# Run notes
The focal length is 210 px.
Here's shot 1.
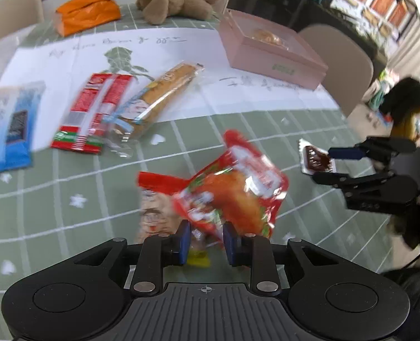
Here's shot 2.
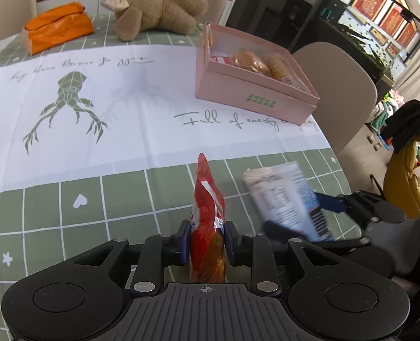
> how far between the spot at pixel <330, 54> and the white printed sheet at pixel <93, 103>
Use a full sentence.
In the real scene, the spot at pixel <330, 54> and the white printed sheet at pixel <93, 103> are separated by 79.3 cm, point to point.
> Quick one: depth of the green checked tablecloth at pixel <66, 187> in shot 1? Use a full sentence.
The green checked tablecloth at pixel <66, 187> in shot 1 lies at roughly 16.7 cm from the camera.
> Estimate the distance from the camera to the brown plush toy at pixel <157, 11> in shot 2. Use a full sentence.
The brown plush toy at pixel <157, 11> in shot 2 sits 34.8 cm from the camera.
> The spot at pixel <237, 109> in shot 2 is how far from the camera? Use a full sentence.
Looking through the camera, the spot at pixel <237, 109> in shot 2 is about 31.5 cm away.
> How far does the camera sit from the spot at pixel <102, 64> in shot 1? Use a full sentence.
The spot at pixel <102, 64> in shot 1 is at a depth of 27.0 cm.
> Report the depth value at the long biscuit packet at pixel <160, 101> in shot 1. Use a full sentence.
The long biscuit packet at pixel <160, 101> in shot 1 is at a depth of 21.4 cm.
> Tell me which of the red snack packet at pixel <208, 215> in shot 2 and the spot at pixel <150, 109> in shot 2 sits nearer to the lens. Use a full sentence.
The red snack packet at pixel <208, 215> in shot 2 and the spot at pixel <150, 109> in shot 2 differ in depth, and the closer of them is the red snack packet at pixel <208, 215> in shot 2.
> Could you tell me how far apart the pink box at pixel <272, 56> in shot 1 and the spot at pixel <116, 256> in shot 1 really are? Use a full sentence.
The segment joining the pink box at pixel <272, 56> in shot 1 and the spot at pixel <116, 256> in shot 1 has a length of 37.4 cm.
